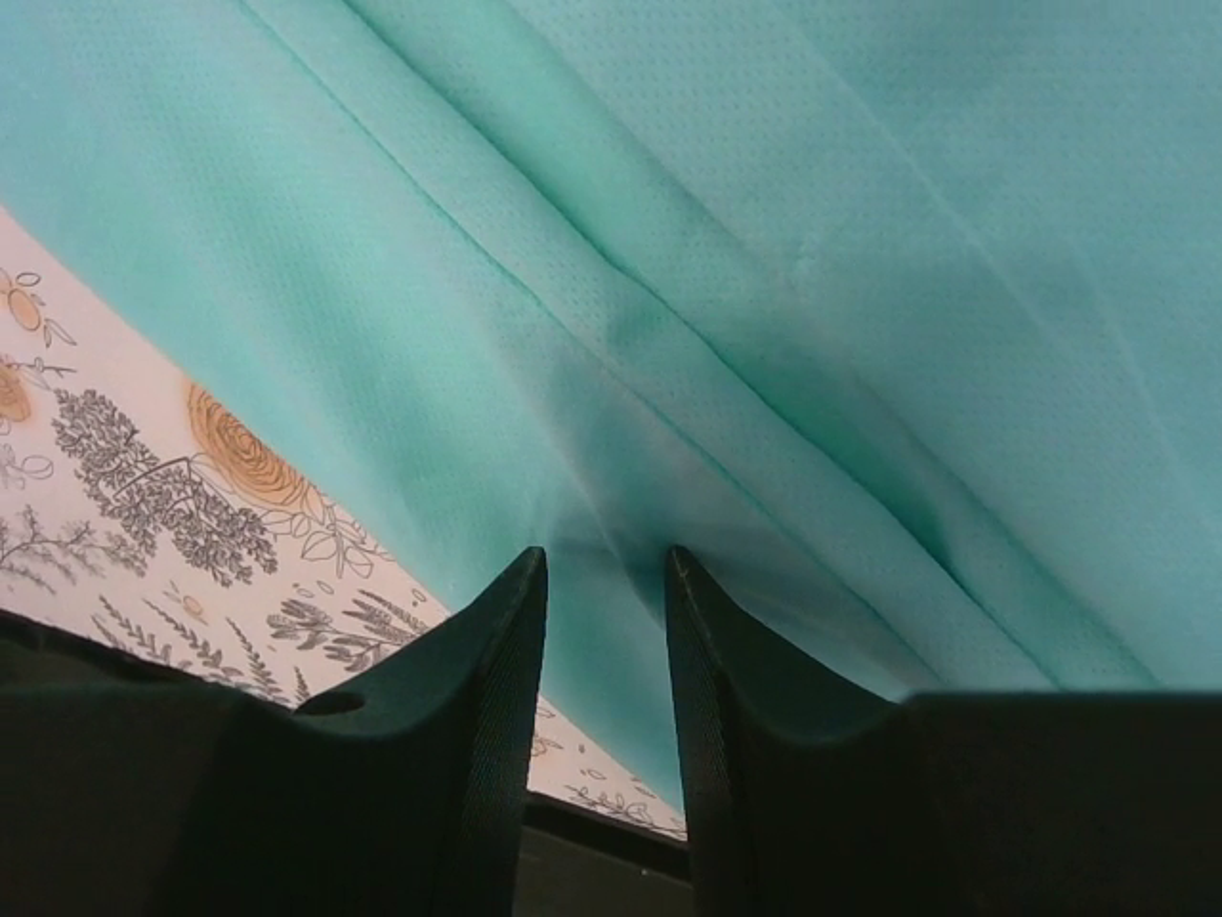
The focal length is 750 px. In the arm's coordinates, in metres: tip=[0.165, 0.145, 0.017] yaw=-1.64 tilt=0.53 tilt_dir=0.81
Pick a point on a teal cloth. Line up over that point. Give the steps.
Teal cloth: at (825, 295)
Going straight down, the gripper lands at: (608, 558)
Error right in the picture: about 0.034 m
Error up in the picture: about 0.058 m
Picture right, in the arm's axes = (cos(yaw), sin(yaw)) = (cos(-1.64), sin(-1.64)) = (-0.069, -0.998)
Picture up, in the arm's axes = (-sin(yaw), cos(yaw)) = (0.998, -0.069)
Move = error right * picture right + error up * picture up = 0.034 * (-0.069, -0.998) + 0.058 * (0.998, -0.069) = (0.056, -0.038) m
Target = tip + move = (0.165, 0.145) + (0.056, -0.038) = (0.221, 0.107) m
Distance to move = sqrt(0.056^2 + (-0.038)^2) = 0.068 m
Already lined up (within 0.02 m)? 0.068 >= 0.02, so no
